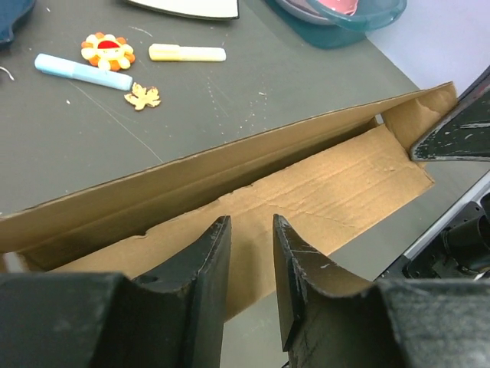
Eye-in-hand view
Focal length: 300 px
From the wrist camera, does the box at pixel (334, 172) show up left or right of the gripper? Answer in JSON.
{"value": "right"}
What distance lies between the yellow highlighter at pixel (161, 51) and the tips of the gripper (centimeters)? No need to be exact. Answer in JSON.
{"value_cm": 39}
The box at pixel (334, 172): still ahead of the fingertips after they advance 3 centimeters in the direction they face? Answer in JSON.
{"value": true}
